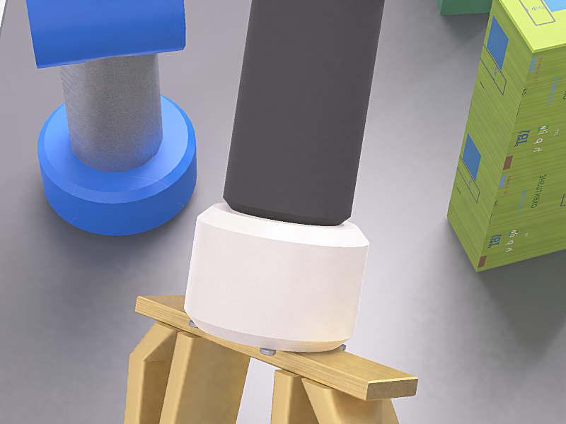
depth check: point x=539, y=147 vs point x=332, y=187, which is farther point x=539, y=147
What's the depth of point x=484, y=222 in this frame? (Unit: centimeters) Just the number. 64.0
Could you estimate how far point x=470, y=217 is from the camera? (Unit: centimeters) Just the number. 65.7
